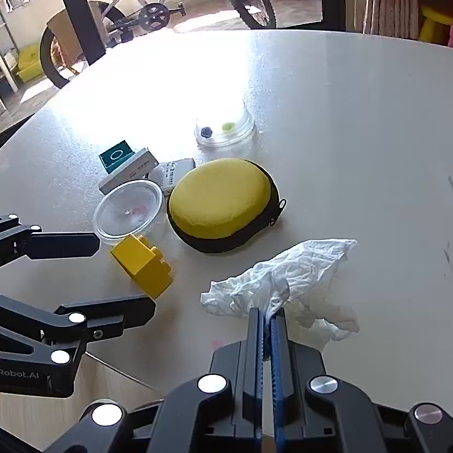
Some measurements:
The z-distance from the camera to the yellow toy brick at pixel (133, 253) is 8 inches.
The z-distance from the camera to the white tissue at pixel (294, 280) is 5 inches.
